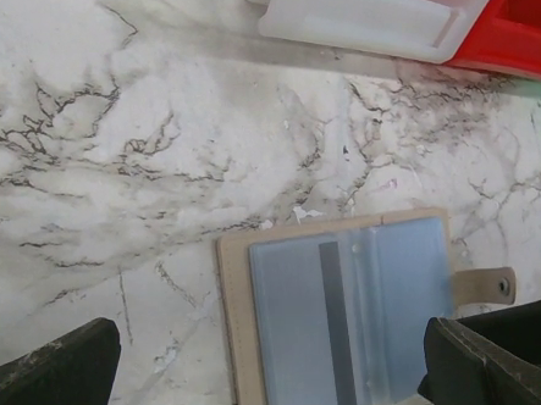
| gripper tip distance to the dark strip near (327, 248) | 11.8 cm |
